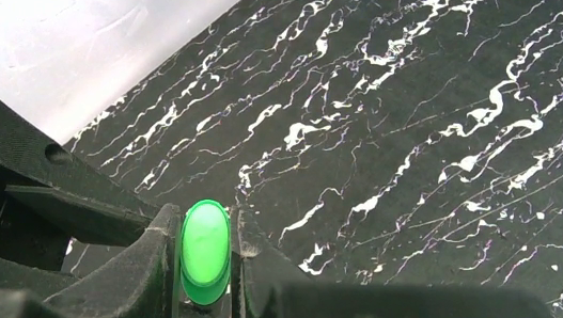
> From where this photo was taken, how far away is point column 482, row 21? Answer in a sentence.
In camera coordinates, point column 482, row 21 has a depth of 579 millimetres.
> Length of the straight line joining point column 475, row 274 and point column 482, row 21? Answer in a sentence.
The direct distance between point column 475, row 274 and point column 482, row 21 works out to 311 millimetres.
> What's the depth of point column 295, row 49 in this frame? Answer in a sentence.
The depth of point column 295, row 49 is 634 millimetres.
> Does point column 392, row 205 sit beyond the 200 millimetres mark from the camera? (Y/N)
Y
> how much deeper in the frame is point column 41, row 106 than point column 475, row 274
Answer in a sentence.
In this image, point column 41, row 106 is behind point column 475, row 274 by roughly 198 millimetres.
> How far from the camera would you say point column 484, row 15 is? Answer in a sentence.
From where the picture was taken, point column 484, row 15 is about 583 millimetres away.
